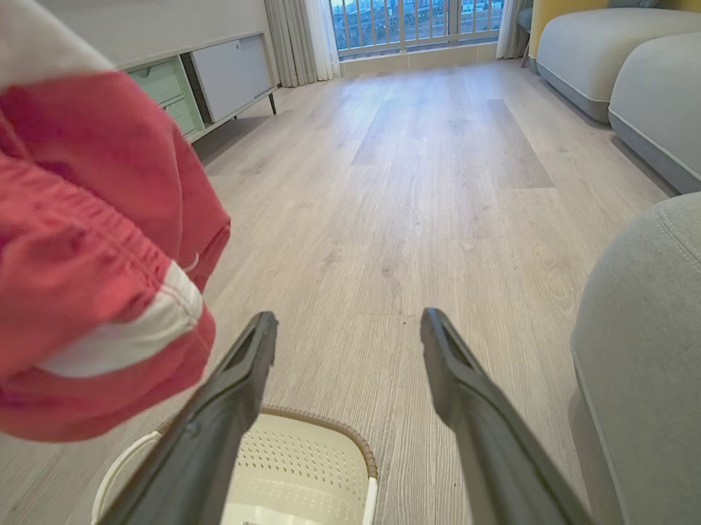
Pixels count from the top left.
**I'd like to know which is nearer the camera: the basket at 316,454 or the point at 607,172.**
basket at 316,454

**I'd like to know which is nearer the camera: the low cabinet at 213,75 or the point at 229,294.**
point at 229,294

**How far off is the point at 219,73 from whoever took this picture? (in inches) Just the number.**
75.7

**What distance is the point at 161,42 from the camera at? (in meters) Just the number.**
1.973

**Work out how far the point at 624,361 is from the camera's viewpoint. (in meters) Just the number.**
0.388

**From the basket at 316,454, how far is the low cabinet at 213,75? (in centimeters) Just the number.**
197.1

